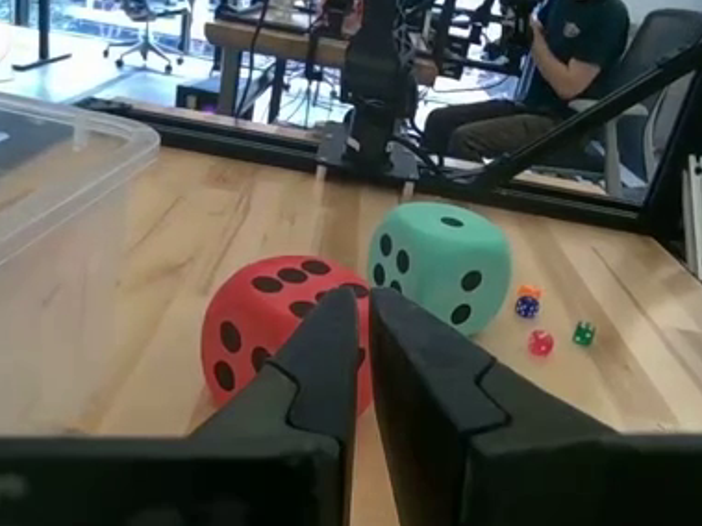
Say the pink die at pixel 541,341 is blown leftward. Does it drift toward the edge or the middle of the image?
=> the middle
Which direction, right or left, do you sweep the pink die at pixel 541,341 to get it farther from the gripper, as the camera sees it?
=> right
